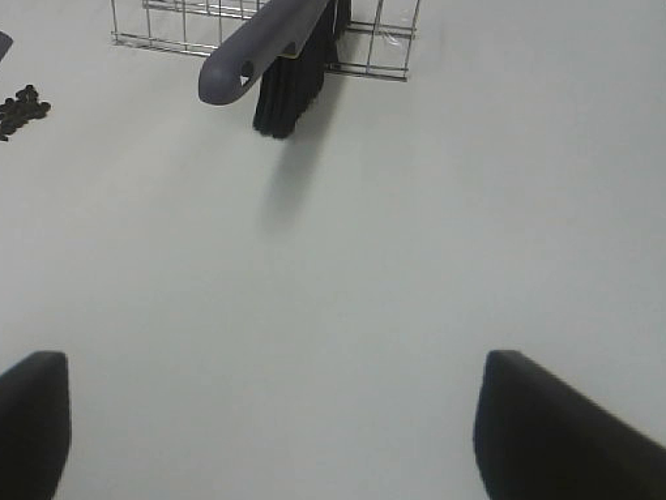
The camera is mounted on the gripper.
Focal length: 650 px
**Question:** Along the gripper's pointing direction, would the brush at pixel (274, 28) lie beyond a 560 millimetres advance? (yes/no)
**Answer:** no

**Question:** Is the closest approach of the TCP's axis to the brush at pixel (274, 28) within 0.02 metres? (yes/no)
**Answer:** no

